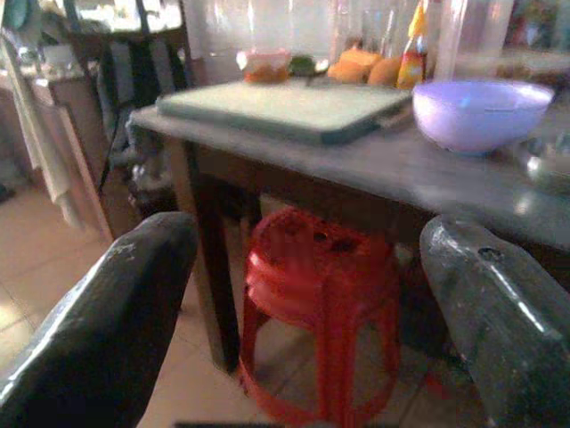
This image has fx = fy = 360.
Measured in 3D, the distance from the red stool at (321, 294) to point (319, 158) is 265 millimeters.
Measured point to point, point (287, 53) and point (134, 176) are 563 millimeters apart.
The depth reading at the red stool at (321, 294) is 598 millimeters.
